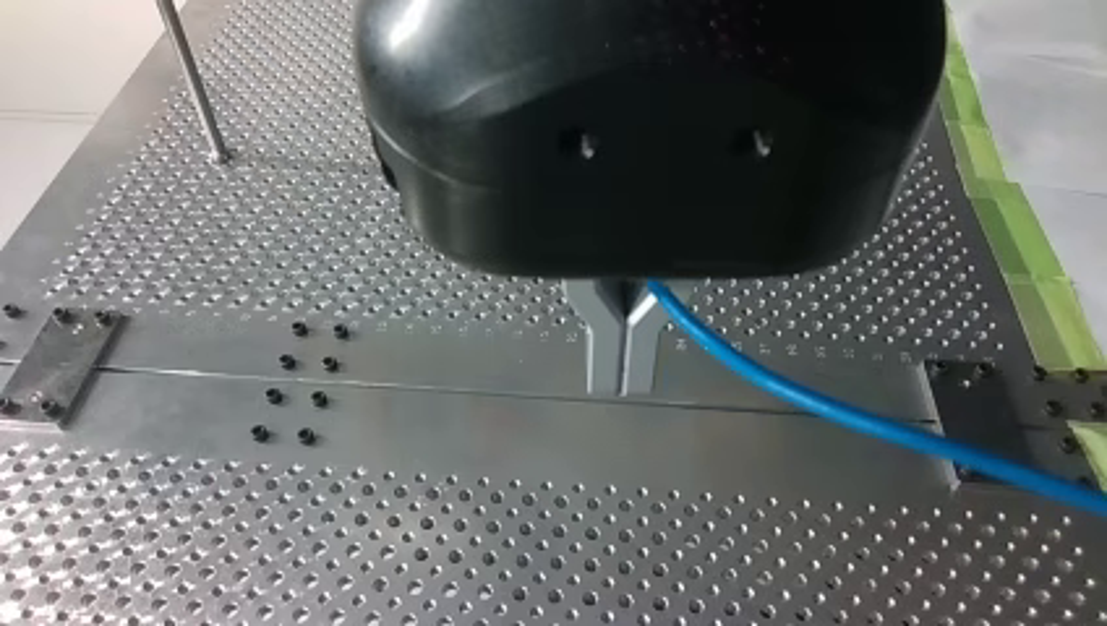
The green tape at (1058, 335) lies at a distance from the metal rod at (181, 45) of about 70.2 centimeters.
